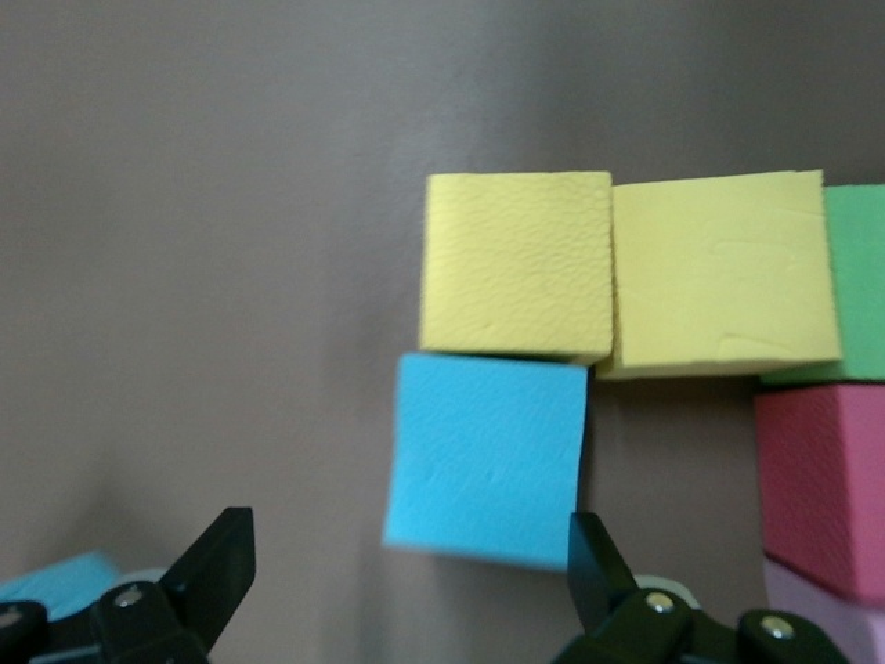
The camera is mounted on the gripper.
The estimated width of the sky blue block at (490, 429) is 0.055m.
